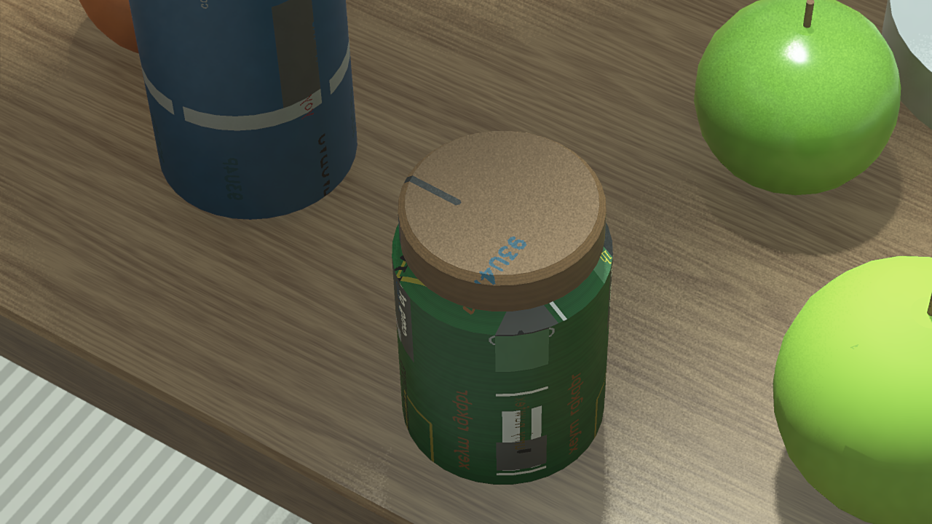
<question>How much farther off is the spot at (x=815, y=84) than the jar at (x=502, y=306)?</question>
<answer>9.6 cm.</answer>
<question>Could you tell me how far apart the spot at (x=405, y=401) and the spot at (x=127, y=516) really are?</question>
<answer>106.5 cm.</answer>
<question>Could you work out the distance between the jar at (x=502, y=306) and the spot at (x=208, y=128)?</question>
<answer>14.6 cm.</answer>
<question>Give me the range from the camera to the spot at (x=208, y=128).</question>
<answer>65.2 cm.</answer>
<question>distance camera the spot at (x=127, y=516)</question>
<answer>163.7 cm.</answer>
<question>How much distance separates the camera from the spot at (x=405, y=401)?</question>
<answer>61.5 cm.</answer>
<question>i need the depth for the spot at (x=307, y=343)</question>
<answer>65.6 cm.</answer>
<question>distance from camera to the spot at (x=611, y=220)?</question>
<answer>68.8 cm.</answer>
